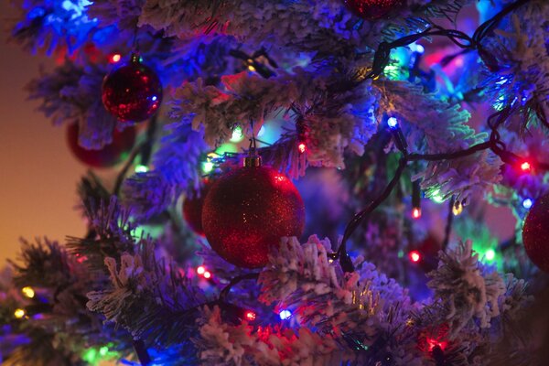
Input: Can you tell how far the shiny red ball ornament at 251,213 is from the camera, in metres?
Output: Its depth is about 0.474 m.
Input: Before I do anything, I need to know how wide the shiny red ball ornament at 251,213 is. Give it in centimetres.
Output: I'd estimate 5.9 cm.
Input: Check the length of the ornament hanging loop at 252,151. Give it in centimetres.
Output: Approximately 2.8 cm.
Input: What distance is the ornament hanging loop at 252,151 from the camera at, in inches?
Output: I'd estimate 19.9 in.
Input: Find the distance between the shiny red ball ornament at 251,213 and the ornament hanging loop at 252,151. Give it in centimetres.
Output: 4.9 cm
